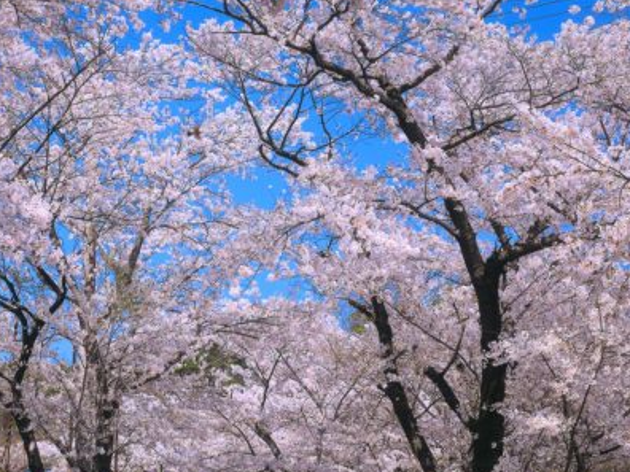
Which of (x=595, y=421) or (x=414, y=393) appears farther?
(x=414, y=393)

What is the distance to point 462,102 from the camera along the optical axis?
813 centimetres

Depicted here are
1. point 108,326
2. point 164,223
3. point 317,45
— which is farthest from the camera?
point 164,223

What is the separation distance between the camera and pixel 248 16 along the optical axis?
6.97 m

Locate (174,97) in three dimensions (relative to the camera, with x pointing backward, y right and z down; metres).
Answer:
(-10.88, -1.77, -1.74)

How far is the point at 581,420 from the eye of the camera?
22.8ft

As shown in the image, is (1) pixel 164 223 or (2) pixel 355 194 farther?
(1) pixel 164 223

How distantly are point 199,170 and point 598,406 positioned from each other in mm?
6164

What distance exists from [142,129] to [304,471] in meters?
4.65

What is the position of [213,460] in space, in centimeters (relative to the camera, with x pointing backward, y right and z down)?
(-1104, -129, 287)

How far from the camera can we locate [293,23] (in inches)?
278

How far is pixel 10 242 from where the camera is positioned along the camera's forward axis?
740 centimetres

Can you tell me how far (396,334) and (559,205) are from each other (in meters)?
2.91

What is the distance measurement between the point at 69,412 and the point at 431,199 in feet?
16.3

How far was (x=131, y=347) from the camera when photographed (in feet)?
30.1

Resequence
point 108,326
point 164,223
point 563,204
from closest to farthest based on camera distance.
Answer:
point 563,204 → point 108,326 → point 164,223

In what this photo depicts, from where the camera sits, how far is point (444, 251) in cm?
907

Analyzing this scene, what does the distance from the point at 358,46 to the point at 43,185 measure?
403 cm

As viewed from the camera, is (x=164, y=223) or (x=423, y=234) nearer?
(x=423, y=234)

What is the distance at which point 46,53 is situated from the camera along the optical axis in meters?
8.89

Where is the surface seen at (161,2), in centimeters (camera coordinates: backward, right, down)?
(-760, -134, -205)

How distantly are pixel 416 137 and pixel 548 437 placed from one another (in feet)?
8.99

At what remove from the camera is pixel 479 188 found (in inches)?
285
